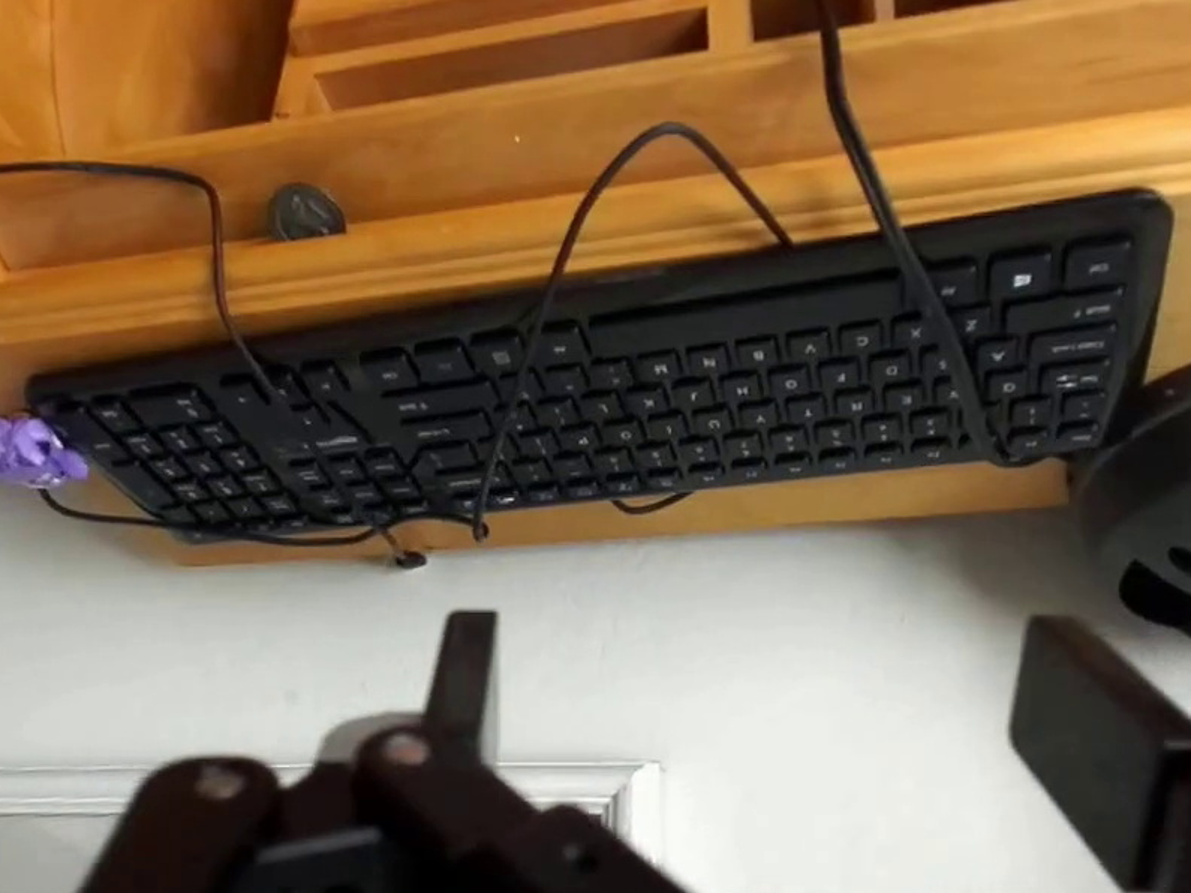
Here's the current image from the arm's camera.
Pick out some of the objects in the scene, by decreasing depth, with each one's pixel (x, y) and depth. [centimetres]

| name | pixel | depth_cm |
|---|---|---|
| black round plastic device | [295, 212] | 42.9 |
| black keyboard | [806, 360] | 41.7 |

